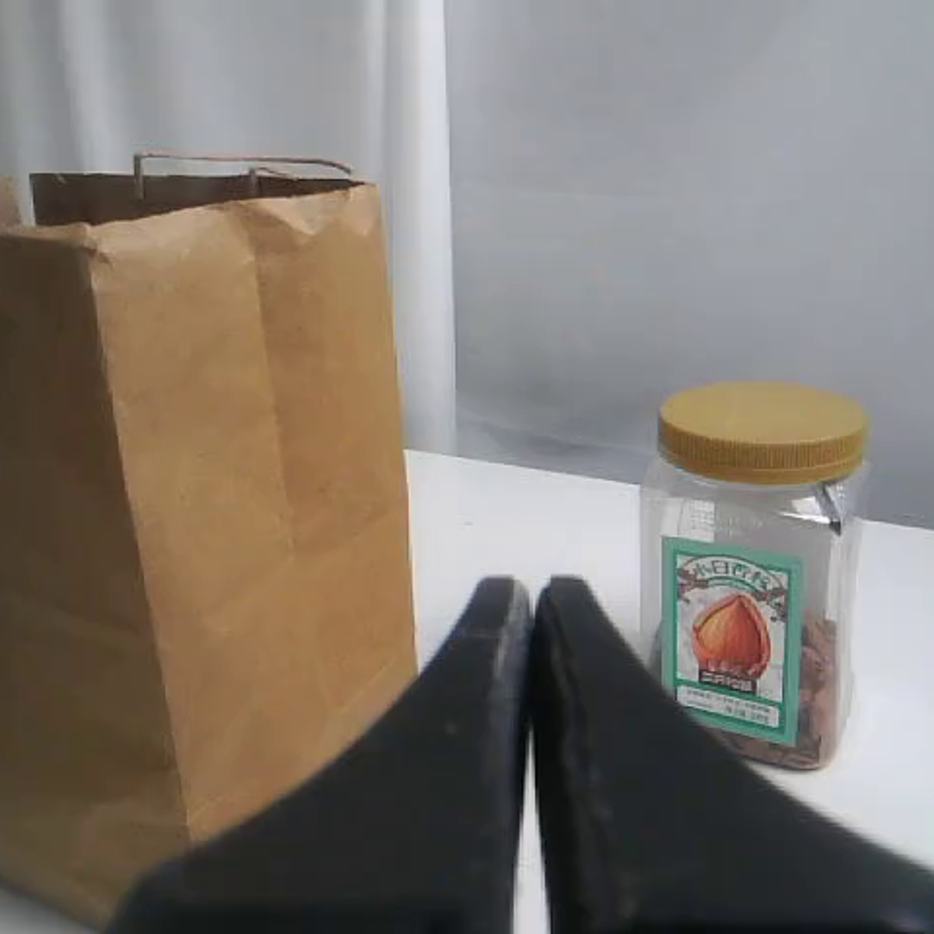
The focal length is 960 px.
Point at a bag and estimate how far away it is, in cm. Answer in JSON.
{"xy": [133, 506], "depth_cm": 29.2}
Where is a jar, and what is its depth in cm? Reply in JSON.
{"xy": [754, 569], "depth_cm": 42.2}
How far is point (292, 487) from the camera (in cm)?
35.7
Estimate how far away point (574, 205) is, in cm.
84.5
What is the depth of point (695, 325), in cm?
83.8
